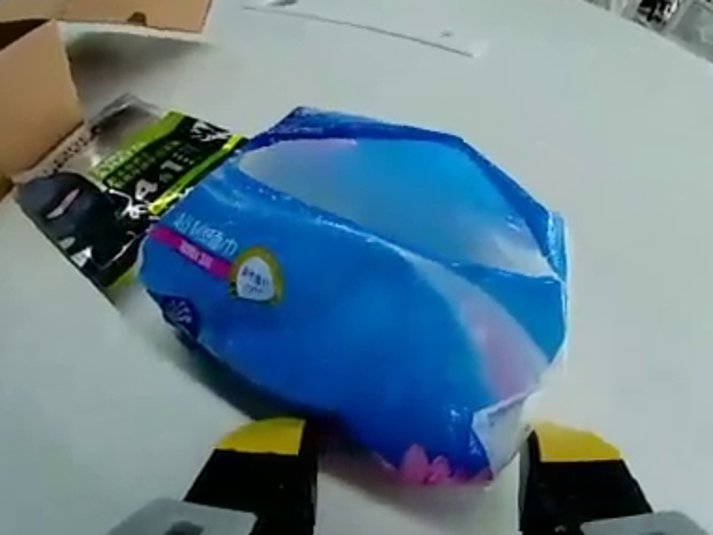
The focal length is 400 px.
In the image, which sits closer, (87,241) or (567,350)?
(567,350)

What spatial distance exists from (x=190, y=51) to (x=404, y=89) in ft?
0.706

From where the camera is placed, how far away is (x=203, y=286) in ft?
0.379

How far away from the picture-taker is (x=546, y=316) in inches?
3.67

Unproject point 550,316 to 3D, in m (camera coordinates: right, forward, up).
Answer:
(0.050, 0.094, -0.013)

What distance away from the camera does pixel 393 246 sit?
0.095 meters

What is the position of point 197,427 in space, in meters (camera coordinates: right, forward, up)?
(-0.058, 0.127, -0.057)

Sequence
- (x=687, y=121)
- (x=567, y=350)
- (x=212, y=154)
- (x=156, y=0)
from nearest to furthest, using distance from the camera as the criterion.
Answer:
1. (x=567, y=350)
2. (x=212, y=154)
3. (x=156, y=0)
4. (x=687, y=121)

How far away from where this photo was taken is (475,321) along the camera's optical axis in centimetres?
9.0

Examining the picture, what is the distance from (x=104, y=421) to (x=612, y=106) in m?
0.424

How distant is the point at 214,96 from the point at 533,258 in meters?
0.253

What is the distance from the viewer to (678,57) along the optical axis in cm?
47.3

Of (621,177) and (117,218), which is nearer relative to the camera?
(117,218)

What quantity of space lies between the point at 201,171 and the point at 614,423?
23.3 cm

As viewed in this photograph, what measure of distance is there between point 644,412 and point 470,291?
11.2cm

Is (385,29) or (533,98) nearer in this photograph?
(533,98)

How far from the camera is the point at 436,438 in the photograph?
92 millimetres

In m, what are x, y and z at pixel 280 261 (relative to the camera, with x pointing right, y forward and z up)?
(-0.020, 0.104, 0.001)

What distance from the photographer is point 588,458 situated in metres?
0.076

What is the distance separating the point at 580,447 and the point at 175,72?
1.195 feet

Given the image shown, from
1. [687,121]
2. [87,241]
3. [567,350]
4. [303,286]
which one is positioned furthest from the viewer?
[687,121]

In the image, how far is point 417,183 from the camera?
0.345 ft

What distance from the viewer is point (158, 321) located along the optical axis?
0.151 m
